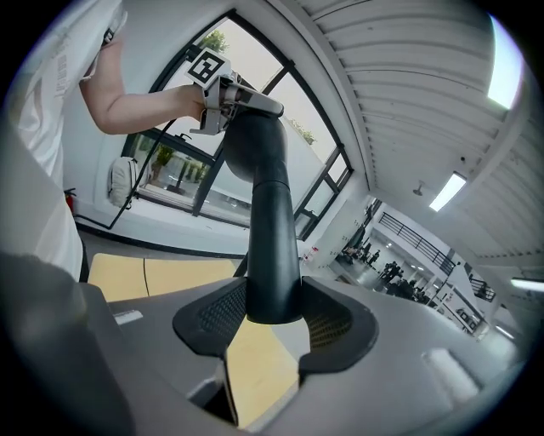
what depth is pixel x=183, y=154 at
The camera is 1.07 m from pixel x=183, y=154.
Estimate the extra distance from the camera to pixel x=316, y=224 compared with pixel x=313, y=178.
It's 0.75 m farther away.
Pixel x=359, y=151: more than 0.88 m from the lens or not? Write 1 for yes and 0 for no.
1
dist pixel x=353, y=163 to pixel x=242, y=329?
3.23 m or so.
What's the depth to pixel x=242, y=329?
The camera is 0.36 m from pixel x=242, y=329.
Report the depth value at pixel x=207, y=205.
That's 1.54 m.
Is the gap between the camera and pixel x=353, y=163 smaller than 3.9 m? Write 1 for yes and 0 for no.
1
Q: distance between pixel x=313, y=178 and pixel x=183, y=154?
Roughly 2.01 m.
